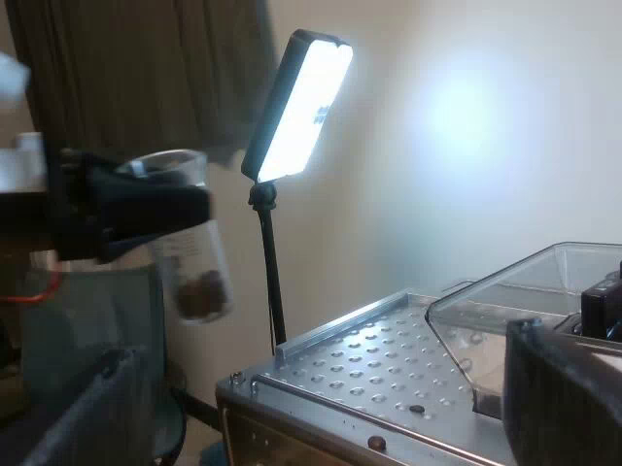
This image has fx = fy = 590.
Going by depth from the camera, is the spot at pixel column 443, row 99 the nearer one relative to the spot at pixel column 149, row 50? yes
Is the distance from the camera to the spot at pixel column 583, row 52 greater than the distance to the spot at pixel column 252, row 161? no
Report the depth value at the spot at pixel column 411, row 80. ~4.3 feet
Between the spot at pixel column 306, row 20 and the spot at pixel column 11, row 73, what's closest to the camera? the spot at pixel column 11, row 73
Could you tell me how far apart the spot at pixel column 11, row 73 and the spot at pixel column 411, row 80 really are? ~3.6 feet
